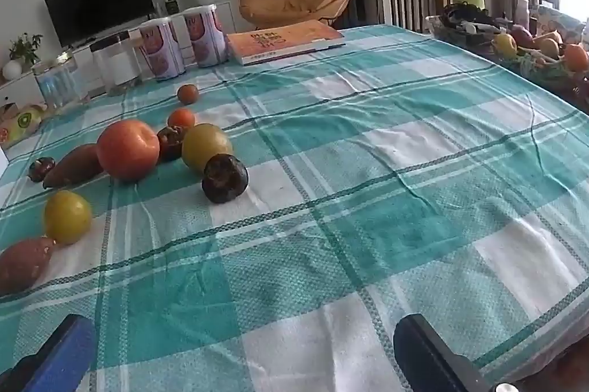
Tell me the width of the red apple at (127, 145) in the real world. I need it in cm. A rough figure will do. 6 centimetres.
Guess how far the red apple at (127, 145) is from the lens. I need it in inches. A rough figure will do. 13 inches.
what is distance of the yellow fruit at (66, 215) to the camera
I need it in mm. 287 millimetres.
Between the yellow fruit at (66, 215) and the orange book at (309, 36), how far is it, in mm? 545 millimetres.
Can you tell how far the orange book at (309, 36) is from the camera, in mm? 604 millimetres.
